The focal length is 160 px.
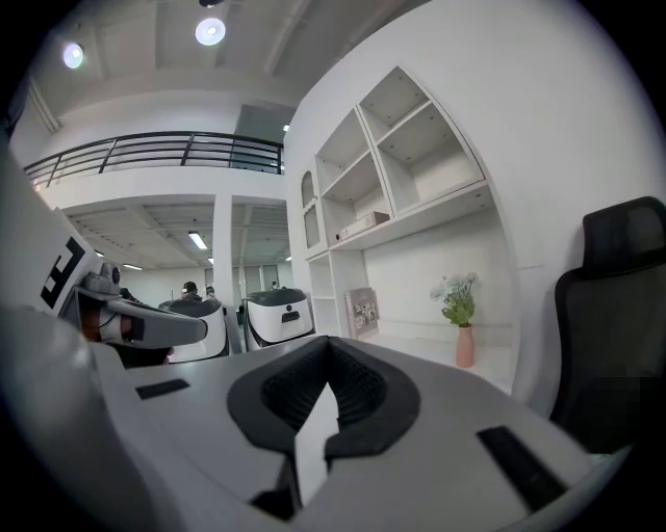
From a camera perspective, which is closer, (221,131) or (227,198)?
(227,198)

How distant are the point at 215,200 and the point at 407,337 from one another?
8.004 ft

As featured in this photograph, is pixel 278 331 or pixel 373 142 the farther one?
pixel 278 331

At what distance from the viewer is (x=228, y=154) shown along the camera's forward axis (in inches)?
82.53

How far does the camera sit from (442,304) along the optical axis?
0.574 m

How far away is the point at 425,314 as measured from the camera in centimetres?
64.1

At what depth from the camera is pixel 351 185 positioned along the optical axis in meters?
0.802

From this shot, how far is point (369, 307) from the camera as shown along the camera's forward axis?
2.792 ft

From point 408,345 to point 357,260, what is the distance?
53.1 centimetres

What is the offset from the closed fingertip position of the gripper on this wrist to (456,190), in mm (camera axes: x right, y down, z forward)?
(330, -234, 220)

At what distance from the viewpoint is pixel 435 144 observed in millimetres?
502

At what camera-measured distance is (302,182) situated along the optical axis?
1069mm

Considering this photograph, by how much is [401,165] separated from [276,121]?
4359 mm

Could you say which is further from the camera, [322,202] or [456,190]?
[322,202]

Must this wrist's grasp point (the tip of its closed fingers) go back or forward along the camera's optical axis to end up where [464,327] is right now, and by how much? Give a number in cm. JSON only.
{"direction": "forward", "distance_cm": 26.0}

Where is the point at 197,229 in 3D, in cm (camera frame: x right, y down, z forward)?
(-290.9, -66.8, 274.4)

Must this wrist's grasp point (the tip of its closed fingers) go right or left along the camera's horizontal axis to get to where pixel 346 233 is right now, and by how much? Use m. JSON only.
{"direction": "right", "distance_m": 0.071}

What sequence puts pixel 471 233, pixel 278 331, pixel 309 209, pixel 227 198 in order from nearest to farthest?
1. pixel 471 233
2. pixel 309 209
3. pixel 278 331
4. pixel 227 198

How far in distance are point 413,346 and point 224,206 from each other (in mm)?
2366

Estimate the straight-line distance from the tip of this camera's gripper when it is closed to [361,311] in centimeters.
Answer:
75.9

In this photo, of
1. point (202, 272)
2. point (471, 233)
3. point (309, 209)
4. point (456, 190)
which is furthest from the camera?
point (202, 272)

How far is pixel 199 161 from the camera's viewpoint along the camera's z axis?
1809mm

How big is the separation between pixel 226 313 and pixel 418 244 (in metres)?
1.829

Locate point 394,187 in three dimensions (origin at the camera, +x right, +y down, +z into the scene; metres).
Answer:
(0.229, -0.265, 0.522)

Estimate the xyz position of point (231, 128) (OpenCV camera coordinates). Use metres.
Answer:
(-1.986, -2.608, 2.228)

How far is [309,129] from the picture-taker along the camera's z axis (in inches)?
60.99

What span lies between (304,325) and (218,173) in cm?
230.0
